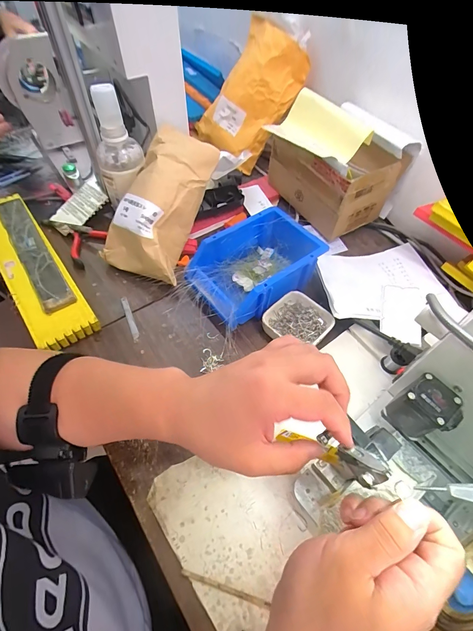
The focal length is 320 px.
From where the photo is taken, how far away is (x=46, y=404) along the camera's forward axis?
0.915 ft

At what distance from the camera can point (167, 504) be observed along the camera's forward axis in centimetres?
34.2

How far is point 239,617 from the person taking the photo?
29.4 centimetres

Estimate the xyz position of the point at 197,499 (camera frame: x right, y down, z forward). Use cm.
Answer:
(-4.3, 19.9, 34.7)

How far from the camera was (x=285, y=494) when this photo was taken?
35.5cm

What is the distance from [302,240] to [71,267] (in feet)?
1.24

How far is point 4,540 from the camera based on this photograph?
239 millimetres

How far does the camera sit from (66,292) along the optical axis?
0.47 metres

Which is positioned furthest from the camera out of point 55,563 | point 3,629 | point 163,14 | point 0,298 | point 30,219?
point 0,298

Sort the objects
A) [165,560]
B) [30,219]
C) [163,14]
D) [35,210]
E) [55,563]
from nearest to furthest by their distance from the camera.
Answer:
1. [55,563]
2. [165,560]
3. [163,14]
4. [30,219]
5. [35,210]

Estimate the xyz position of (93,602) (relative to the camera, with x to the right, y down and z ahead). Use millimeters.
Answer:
(-126, 253, 282)

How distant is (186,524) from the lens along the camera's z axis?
333 mm

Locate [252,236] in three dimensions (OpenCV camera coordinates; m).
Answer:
(0.025, -0.127, 0.514)

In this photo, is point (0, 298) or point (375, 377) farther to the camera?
point (0, 298)

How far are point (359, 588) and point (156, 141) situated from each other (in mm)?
551

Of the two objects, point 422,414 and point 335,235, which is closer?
point 422,414

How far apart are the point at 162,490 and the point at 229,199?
46.8 centimetres

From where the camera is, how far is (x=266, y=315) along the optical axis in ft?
1.49

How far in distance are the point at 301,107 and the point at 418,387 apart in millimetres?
478

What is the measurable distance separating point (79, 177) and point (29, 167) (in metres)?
0.18

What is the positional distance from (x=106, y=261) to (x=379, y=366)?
452mm

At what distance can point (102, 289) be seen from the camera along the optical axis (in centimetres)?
50.9
